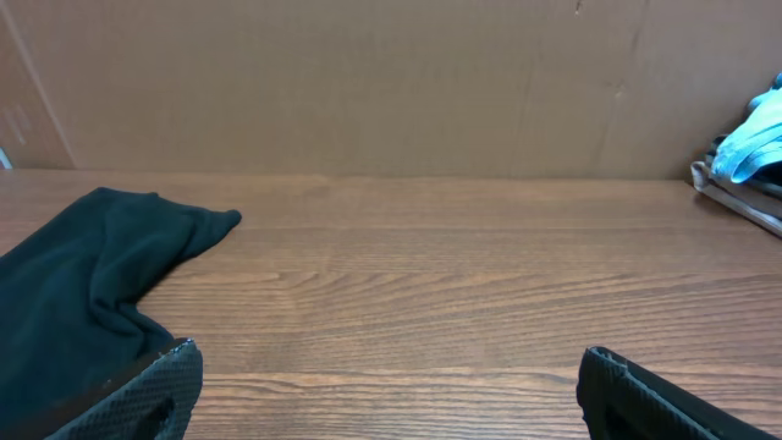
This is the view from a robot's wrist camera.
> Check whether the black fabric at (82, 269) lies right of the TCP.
No
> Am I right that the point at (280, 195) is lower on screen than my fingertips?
No
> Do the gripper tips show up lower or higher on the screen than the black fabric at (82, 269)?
Lower
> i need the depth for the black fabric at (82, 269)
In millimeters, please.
360 mm
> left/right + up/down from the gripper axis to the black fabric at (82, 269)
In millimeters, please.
Left: 284 mm; down: 126 mm
